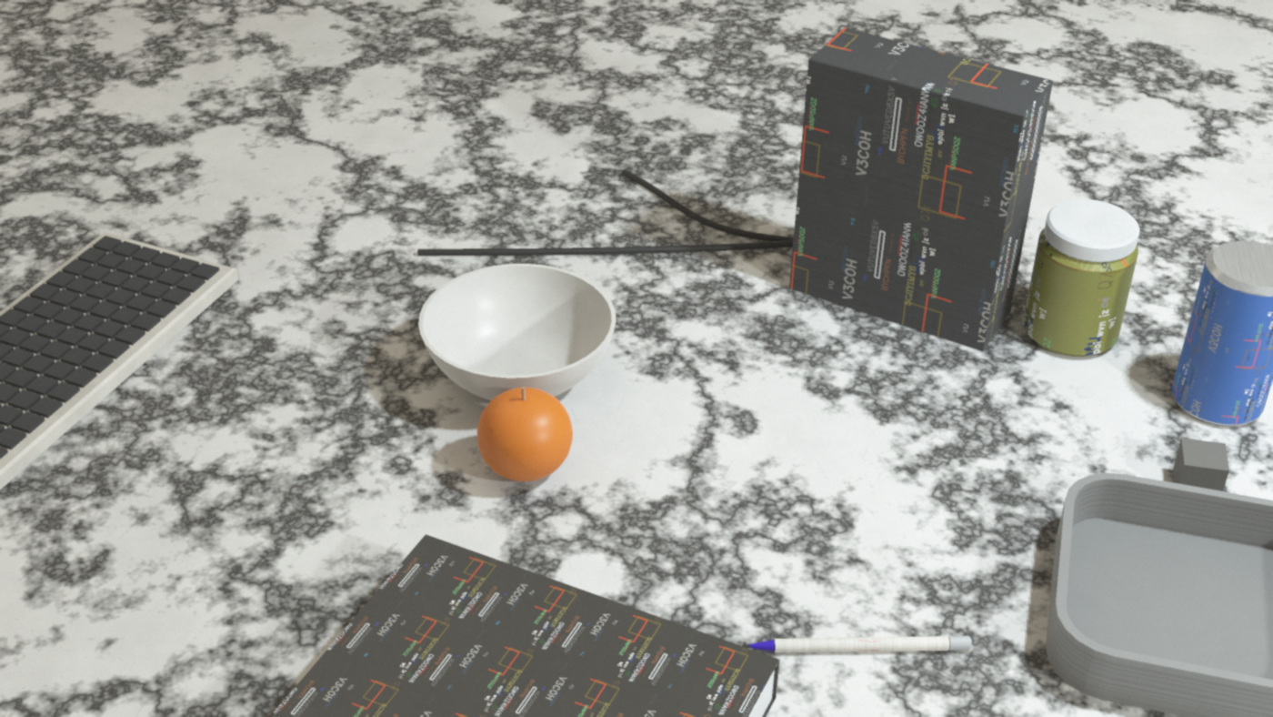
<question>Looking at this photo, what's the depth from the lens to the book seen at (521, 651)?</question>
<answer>Around 96.5cm</answer>
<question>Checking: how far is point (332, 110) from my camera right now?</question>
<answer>Around 155.7cm</answer>
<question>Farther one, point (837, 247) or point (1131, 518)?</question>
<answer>Point (837, 247)</answer>
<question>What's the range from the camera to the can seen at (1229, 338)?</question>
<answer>Around 115.0cm</answer>
